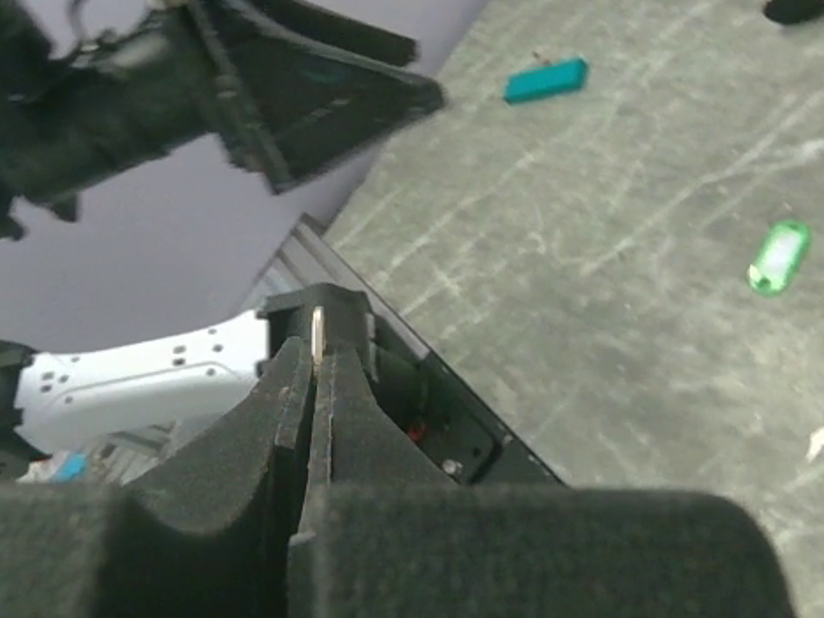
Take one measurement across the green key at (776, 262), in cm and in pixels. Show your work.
True span ≈ 5.0 cm
Opposite edges: (760, 293), (798, 221)
Span in pixels = √((798 - 760)² + (293 - 221)²) = 81 px
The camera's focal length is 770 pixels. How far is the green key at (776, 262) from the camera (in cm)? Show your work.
Distance from the camera = focal length · true span / span in pixels = 770 · 5.0 / 81 = 47.5 cm
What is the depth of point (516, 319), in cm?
58.8
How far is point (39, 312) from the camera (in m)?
0.775
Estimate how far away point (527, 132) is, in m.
0.666
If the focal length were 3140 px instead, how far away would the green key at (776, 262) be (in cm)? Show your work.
Distance from the camera = focal length · true span / span in pixels = 3140 · 5.0 / 81 = 193.8 cm
